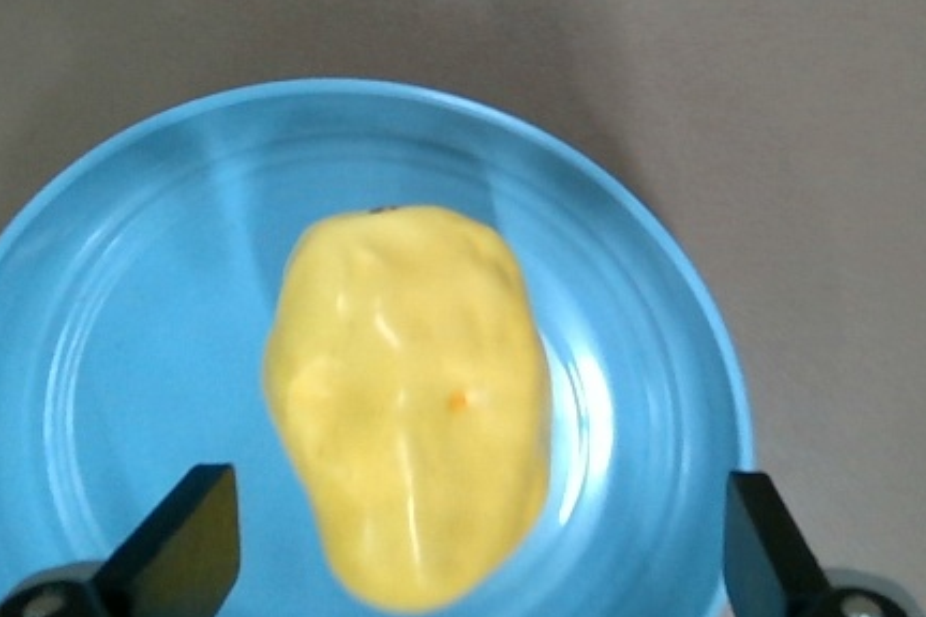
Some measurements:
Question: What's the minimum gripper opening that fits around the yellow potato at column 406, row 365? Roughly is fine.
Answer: 6 cm.

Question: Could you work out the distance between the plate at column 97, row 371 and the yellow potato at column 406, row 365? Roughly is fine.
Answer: 10 cm.

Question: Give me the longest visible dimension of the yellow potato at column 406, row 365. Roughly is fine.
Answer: 8 cm.

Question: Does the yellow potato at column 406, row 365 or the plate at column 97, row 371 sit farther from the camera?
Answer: The plate.

